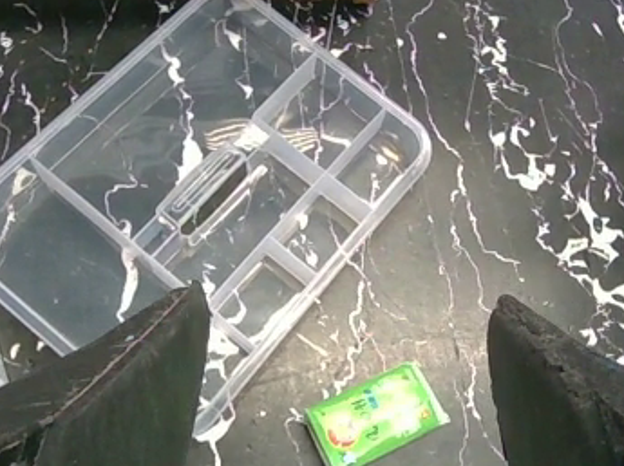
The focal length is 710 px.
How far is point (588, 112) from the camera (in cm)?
42.3
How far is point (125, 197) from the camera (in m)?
0.370
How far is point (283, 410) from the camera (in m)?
0.344
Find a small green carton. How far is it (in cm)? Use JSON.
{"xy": [384, 414], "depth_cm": 32.8}
